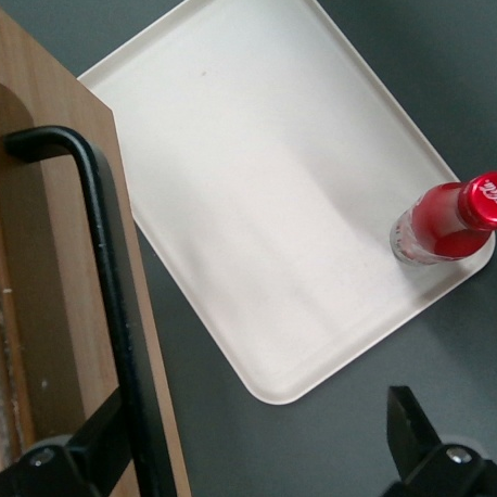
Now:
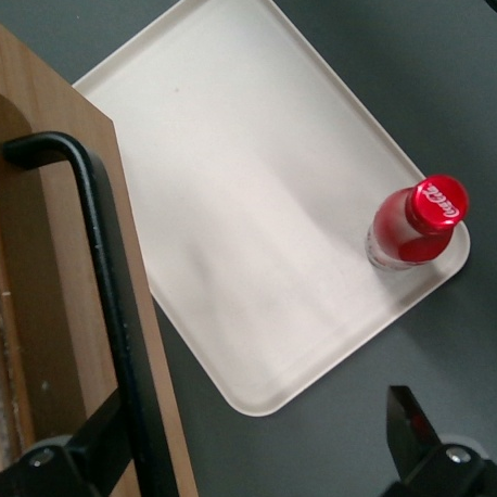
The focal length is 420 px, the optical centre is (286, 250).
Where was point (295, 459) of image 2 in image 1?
[313, 448]
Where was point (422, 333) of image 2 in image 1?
[443, 328]
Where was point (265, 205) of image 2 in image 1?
[291, 194]
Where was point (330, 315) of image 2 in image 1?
[353, 306]
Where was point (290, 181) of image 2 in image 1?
[317, 171]
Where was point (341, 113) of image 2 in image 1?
[370, 105]
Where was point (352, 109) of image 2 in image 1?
[382, 101]
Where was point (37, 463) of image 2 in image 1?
on the gripper
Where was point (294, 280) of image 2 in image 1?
[318, 271]
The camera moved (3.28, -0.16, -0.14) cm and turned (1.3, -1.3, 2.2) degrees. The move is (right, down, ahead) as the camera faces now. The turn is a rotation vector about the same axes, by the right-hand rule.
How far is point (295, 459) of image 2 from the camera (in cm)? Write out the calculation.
Match in image 1: (313, 448)
Lens distortion: small
Corrected for the turn = (313, 448) rotated by (-1.3, 1.3, -2.2) degrees = (331, 459)
Parallax in x = 331 - 295 = 36 px
Pixels from centre = 331 - 286 = 45 px
Depth = (focal length · move right - pixels from centre · move ahead) / parallax = (420 · 3.28 - 45 · (-0.14)) / 36 = (1377.6 - (-6.3)) / 36 = 1383.9 / 36 = 38.4 cm
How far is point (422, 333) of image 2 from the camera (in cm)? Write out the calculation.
Match in image 1: (443, 328)
Lens distortion: small
Corrected for the turn = (443, 328) rotated by (-1.3, 1.3, -2.2) degrees = (458, 332)
Parallax in x = 458 - 422 = 36 px
Pixels from centre = 458 - 286 = 172 px
Depth = (focal length · move right - pixels from centre · move ahead) / parallax = (420 · 3.28 - 172 · (-0.14)) / 36 = (1377.6 - (-24.08)) / 36 = 1401.68 / 36 = 38.9 cm
